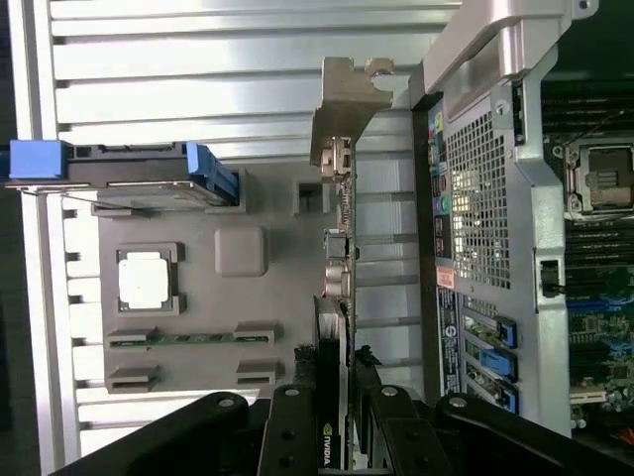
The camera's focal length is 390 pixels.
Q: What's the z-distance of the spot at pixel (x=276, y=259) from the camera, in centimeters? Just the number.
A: 36.4
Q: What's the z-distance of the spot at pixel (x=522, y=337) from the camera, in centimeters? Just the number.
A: 21.9
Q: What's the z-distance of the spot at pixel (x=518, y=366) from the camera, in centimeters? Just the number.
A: 22.5
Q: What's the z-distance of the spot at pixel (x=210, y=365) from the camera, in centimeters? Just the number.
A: 35.7
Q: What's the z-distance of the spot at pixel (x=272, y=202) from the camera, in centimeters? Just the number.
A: 36.4
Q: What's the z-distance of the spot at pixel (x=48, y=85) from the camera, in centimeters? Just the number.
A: 35.8
